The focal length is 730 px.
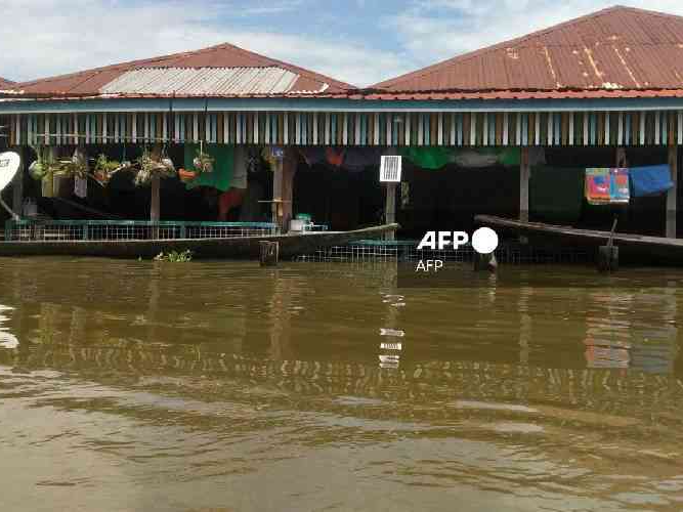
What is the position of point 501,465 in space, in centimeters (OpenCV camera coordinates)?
(63, 82, 288)

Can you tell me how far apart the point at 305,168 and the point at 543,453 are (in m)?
14.7

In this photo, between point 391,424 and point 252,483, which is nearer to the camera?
point 252,483

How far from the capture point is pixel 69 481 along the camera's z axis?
2703 millimetres

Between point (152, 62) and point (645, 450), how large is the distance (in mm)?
17821

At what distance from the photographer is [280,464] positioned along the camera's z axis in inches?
114

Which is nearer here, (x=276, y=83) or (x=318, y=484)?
(x=318, y=484)

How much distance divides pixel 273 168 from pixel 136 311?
8.17 m

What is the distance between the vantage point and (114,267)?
11.8m

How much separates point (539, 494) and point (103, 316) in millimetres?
4996

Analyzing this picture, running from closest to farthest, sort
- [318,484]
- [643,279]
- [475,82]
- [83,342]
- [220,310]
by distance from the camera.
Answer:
[318,484]
[83,342]
[220,310]
[643,279]
[475,82]

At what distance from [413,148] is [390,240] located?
1.87m

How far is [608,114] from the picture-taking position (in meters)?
13.6

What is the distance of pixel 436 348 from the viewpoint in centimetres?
528

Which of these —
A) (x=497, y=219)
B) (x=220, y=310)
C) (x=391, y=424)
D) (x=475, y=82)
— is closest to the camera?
(x=391, y=424)

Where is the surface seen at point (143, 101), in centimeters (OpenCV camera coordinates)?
(-395, -308, 1472)

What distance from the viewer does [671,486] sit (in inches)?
105

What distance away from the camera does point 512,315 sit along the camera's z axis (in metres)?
6.98

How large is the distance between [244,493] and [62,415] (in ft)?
4.49

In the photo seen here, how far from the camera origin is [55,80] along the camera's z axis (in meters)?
17.8

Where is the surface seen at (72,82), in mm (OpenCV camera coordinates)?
(-6428, -4143, 17590)

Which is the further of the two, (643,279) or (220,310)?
(643,279)

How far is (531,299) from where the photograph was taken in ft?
27.3
